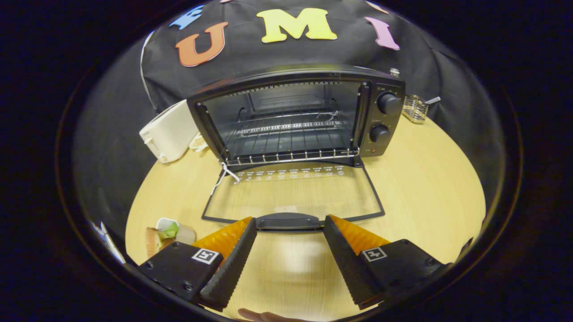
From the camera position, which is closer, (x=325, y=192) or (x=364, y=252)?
(x=364, y=252)

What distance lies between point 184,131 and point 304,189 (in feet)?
1.388

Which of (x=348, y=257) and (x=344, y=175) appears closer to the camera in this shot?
(x=348, y=257)

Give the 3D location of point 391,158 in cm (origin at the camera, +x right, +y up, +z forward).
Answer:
(22.4, 2.3, 26.9)

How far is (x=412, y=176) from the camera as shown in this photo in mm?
228

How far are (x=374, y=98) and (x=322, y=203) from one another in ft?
0.643

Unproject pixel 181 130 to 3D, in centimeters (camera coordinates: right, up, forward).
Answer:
(-34.2, 13.2, 35.3)

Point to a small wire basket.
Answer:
(415, 108)

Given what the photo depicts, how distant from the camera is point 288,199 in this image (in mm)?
234

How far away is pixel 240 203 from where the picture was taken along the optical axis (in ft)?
0.777

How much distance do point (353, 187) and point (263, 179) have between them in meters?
0.164

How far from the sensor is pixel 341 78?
14.2 cm

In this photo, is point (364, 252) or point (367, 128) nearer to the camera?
point (364, 252)

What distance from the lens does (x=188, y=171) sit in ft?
1.041

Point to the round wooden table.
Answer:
(425, 192)

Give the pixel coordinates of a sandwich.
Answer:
[162, 236]

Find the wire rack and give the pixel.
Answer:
(286,145)

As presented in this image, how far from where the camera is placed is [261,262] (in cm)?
16.4

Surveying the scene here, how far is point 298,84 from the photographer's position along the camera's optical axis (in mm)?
157

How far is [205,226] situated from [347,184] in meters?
0.270

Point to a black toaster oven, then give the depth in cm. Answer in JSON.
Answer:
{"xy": [385, 85], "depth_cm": 13.4}

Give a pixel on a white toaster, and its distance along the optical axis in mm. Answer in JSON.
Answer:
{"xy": [168, 132], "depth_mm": 297}

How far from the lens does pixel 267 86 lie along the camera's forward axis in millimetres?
158
